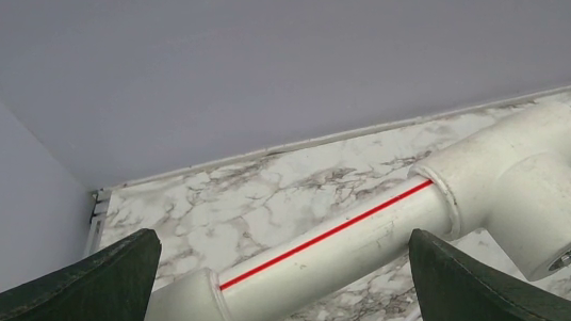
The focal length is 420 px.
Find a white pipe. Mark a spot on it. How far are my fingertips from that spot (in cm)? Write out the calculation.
Where the fingertips would meet: pixel (284, 239), depth ≈ 14.9 cm
White pipe: pixel (268, 287), depth ≈ 14.0 cm
Ahead = object depth - fingertip depth = 14.0 - 14.9 = -0.9 cm
Right of the fingertips ≈ -0.5 cm
Down from the fingertips ≈ 1.5 cm
Straight-line distance = √(ahead² + right² + down²) = √((-0.9)² + (-0.5)² + 1.5²) = 1.8 cm
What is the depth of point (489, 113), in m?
0.694
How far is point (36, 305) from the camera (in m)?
0.082
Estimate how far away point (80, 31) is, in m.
0.545
